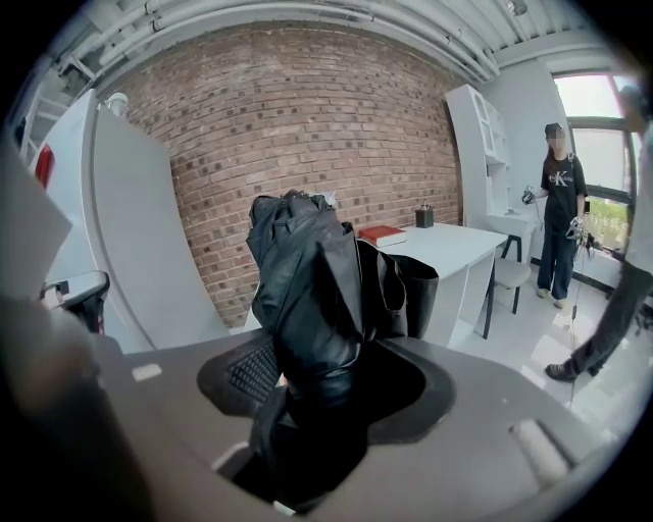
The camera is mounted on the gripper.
Taking pixel (410,172) as the reference, how far behind it is pixel (448,219) in depth?

0.235 m

Taking pixel (279,318) as the reference, how far behind it is pixel (213,231) in depth?

0.665 m

Camera-to-pixel (470,273) range?

0.781 m

i need the depth for pixel (310,134)

0.754 m

Report the depth value at pixel (264,162).

0.736 m

what's the real distance pixel (310,134) to pixel (410,172)

0.765 m

